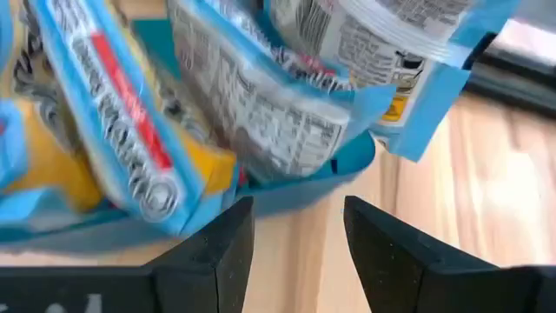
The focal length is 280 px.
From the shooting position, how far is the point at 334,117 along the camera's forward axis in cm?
11.6

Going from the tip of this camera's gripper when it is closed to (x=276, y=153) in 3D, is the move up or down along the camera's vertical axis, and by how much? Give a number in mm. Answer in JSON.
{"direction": "up", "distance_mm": 21}

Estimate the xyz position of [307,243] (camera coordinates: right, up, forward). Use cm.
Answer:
(2.1, -5.9, 19.6)

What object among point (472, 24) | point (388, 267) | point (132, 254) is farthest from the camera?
point (132, 254)

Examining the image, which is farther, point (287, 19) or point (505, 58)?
point (505, 58)

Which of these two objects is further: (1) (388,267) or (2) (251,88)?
(2) (251,88)

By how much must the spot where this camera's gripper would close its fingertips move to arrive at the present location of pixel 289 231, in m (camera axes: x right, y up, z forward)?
(-0.001, -0.033, 0.088)

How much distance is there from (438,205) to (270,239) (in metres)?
0.144

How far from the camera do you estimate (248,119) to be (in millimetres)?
131

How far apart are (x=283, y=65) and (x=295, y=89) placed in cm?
1.2

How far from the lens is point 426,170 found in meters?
0.244

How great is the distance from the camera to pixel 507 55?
0.315 m

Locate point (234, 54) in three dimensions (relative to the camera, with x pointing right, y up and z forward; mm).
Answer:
(-18, 44, 120)

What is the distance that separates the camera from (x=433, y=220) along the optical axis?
223 millimetres

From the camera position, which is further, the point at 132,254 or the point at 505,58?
the point at 505,58

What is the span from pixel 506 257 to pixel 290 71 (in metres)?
0.233

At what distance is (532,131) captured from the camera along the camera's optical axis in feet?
0.966

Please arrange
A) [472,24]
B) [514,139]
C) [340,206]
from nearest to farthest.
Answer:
[472,24], [340,206], [514,139]

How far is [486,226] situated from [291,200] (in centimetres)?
16.7

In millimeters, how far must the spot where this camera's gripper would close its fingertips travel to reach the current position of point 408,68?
73

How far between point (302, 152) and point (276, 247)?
0.090 meters

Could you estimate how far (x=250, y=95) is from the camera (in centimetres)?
12.4

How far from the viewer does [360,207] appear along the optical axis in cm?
9.4

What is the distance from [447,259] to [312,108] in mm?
73

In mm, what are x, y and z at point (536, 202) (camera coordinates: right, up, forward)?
(235, -40, 252)

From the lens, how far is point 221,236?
71 millimetres

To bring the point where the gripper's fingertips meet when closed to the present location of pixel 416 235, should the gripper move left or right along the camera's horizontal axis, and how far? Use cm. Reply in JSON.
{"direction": "right", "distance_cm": 2.6}
